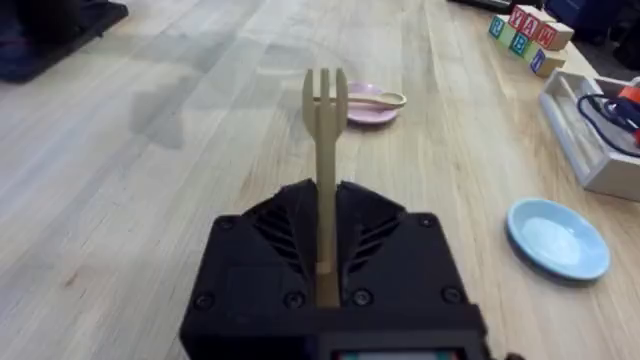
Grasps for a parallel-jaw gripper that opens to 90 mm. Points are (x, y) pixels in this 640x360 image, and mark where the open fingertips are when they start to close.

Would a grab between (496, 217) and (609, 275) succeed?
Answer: Yes

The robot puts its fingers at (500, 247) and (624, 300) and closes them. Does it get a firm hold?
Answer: No

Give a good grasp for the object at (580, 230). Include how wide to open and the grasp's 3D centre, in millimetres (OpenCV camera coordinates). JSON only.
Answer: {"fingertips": [[502, 206], [606, 282]], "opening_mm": 90, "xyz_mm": [185, 55, 298]}

